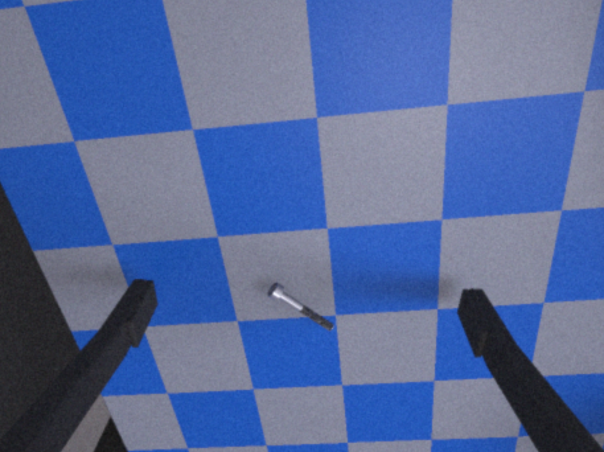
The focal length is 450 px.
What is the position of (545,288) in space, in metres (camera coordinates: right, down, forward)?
(0.081, 0.021, 0.150)

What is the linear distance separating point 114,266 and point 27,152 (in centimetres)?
4.4

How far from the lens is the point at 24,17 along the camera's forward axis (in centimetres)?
11.5

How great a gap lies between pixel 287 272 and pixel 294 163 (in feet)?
0.13

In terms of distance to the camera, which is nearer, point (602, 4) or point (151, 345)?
point (602, 4)

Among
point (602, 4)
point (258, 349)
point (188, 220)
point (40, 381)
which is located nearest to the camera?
point (602, 4)

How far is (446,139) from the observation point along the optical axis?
127 millimetres

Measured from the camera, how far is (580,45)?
0.372 ft

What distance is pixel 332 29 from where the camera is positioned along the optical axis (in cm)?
11.4

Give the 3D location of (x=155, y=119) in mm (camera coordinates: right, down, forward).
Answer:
(-41, -30, 127)

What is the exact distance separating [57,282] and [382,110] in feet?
0.40

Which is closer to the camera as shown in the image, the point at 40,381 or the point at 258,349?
the point at 258,349

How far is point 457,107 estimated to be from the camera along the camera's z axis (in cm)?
12.2

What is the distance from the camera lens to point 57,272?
0.15m

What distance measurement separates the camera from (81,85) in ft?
0.40

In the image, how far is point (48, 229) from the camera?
0.479 feet

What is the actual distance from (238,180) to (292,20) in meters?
0.05
